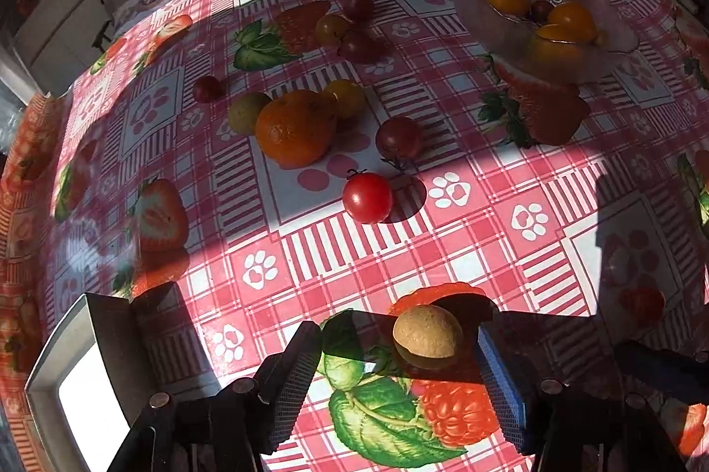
### Reading the scene right to left like a line of text, which comes first, the greenish fruit @ (x=249, y=113) or the darker tomato @ (x=399, y=137)?
the darker tomato

### Would pushing the darker tomato @ (x=399, y=137) to the right, as seen from the camera, move it toward the greenish fruit @ (x=249, y=113)?
no

